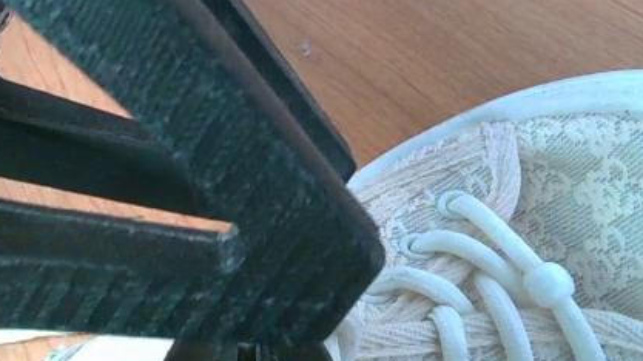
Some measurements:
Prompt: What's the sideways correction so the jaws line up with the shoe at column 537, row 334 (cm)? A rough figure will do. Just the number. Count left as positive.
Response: -6

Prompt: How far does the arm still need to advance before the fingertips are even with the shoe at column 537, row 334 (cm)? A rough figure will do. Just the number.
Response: 2

